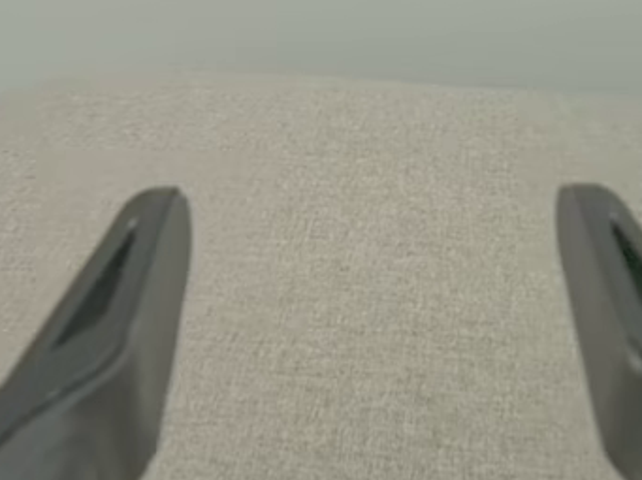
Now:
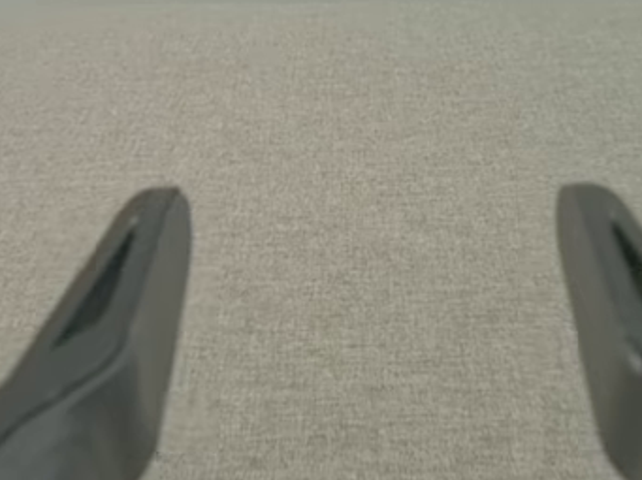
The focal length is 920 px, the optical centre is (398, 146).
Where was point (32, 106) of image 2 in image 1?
[204, 172]
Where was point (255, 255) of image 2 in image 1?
[440, 360]
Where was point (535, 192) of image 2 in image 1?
out of view
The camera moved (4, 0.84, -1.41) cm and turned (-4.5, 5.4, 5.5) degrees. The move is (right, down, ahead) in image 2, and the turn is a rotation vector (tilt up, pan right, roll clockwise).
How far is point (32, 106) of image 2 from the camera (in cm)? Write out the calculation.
Same point in image 1: (204, 172)
Lens distortion: small
Without the rotation = (204, 172) rotated by (4.5, -5.4, -5.5) degrees = (111, 123)
Disparity in x = 111 − 32 = 79 px
Pixels from centre = 111 − 398 = -287 px
Depth = (focal length × move right − pixels from centre × move ahead) ÷ disparity = (920 × 4 − (-287) × (-1.41)) ÷ 79 = (3680 − 404.67) ÷ 79 = 3275.33 ÷ 79 = 41.5 cm
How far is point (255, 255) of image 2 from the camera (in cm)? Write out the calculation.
Same point in image 1: (440, 360)
Lens distortion: small
Without the rotation = (440, 360) rotated by (4.5, -5.4, -5.5) degrees = (370, 284)
Disparity in x = 370 − 255 = 115 px
Pixels from centre = 370 − 398 = -28 px
Depth = (focal length × move right − pixels from centre × move ahead) ÷ disparity = (920 × 4 − (-28) × (-1.41)) ÷ 115 = (3680 − 39.48) ÷ 115 = 3640.52 ÷ 115 = 31.7 cm
